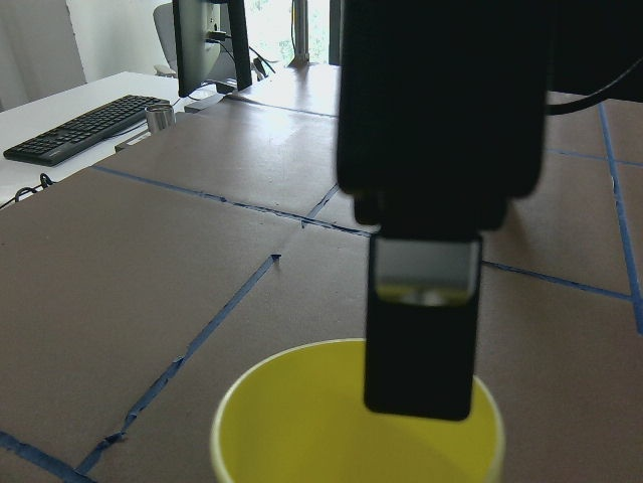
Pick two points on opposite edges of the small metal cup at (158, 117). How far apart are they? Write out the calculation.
True size ≈ 5.3 cm
Edge pixels: (147, 120), (173, 114)
Size in the image = √((173 - 147)² + (120 - 114)²) = 27 px
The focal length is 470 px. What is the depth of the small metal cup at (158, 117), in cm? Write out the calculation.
Distance from the camera = focal length × true size / size in the image = 470 × 5.3 / 27 = 92.3 cm
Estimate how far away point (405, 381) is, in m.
0.11
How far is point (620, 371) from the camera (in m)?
0.42
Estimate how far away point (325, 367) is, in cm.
14.6
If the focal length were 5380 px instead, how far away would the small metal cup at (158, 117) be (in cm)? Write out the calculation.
Distance from the camera = focal length × true size / size in the image = 5380 × 5.3 / 27 = 1056.1 cm
